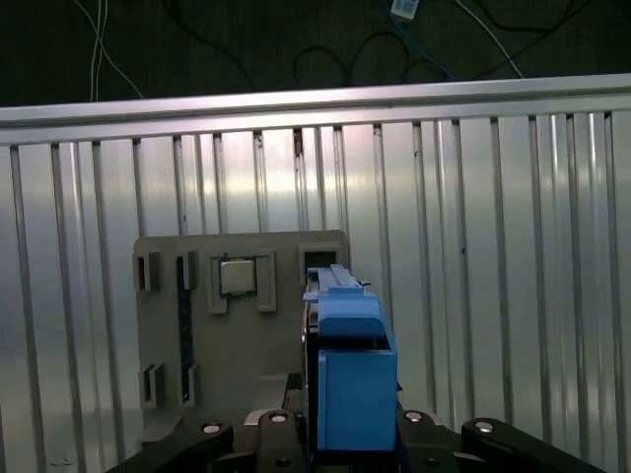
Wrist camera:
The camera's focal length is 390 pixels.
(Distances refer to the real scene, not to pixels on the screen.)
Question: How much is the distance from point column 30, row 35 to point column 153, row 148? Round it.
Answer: approx 121 cm

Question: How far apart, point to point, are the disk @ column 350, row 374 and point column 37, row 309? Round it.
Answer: 40 cm or so.

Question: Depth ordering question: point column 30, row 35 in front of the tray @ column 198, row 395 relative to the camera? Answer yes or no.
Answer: No

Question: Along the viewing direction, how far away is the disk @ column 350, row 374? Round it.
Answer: Depth: 11 cm.

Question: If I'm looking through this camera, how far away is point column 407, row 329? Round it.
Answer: I'd estimate 40 cm.

